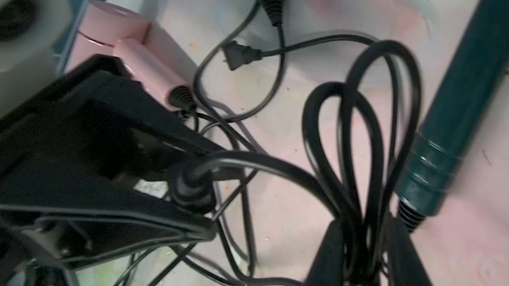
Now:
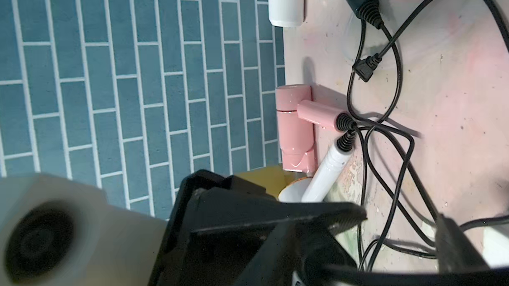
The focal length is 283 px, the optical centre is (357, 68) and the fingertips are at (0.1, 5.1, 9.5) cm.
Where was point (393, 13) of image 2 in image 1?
[297, 19]
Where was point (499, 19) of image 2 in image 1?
[396, 101]
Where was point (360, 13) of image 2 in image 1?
out of view
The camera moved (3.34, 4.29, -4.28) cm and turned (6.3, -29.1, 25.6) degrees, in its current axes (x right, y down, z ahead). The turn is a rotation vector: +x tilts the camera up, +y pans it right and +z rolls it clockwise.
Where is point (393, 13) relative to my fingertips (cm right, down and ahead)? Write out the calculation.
Match in image 1: (297, 19)
Lens distortion: small
Corrected for the turn = (297, 19) rotated by (-6.3, 29.1, -25.6) degrees = (431, 48)
Parallax in x = 431 - 393 = 38 px
Pixels from centre = 431 - 357 = 74 px
Depth = (focal length * move right - pixels from centre * move ahead) / parallax = (283 * 3.34 - 74 * (-4.28)) / 38 = (945.22 - (-316.72)) / 38 = 1261.94 / 38 = 33.2 cm
Right of the camera ~ 4.2 cm
Down from the camera ~ -6.0 cm
Offset = (right, down, depth) - fingertips = (4.2, -6.0, 33.2) - (0.1, 5.1, 9.5) = (4.1, -11.1, 23.7) cm
Between the fingers? no
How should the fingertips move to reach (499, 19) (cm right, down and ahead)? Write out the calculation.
Match in image 1: (396, 101)
Lens distortion: small
Corrected for the turn = (396, 101) rotated by (-6.3, 29.1, -25.6) degrees = (590, 81)
Parallax in x = 590 - 499 = 91 px
Pixels from centre = 590 - 357 = 233 px
Depth = (focal length * move right - pixels from centre * move ahead) / parallax = (283 * 3.34 - 233 * (-4.28)) / 91 = (945.22 - (-997.24)) / 91 = 1942.46 / 91 = 21.3 cm
Right of the camera ~ 10.7 cm
Down from the camera ~ -3.5 cm
Offset = (right, down, depth) - fingertips = (10.7, -3.5, 21.3) - (0.1, 5.1, 9.5) = (10.6, -8.6, 11.8) cm
Between the fingers? no
